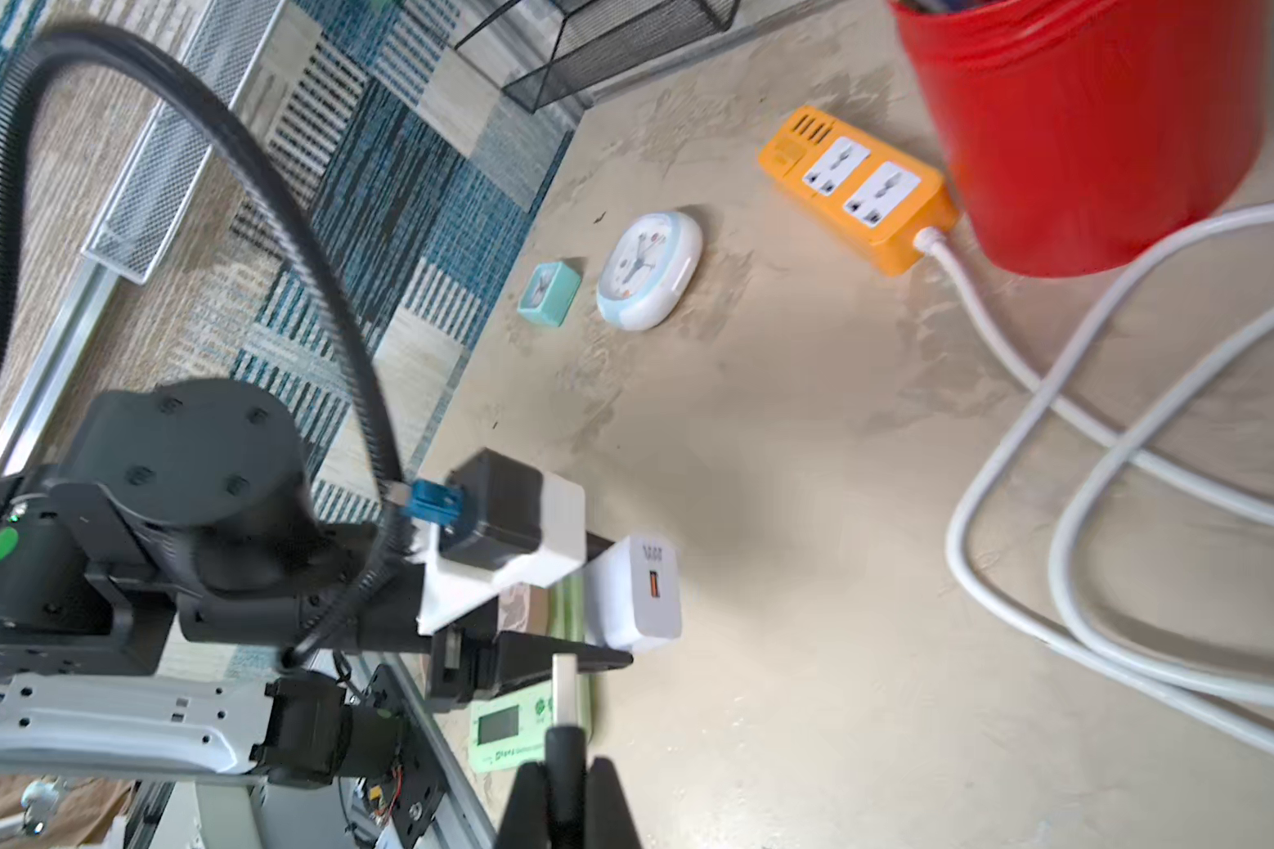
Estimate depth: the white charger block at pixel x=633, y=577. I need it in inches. about 10.7 in
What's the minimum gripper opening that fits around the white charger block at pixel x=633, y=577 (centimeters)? about 4.8 cm
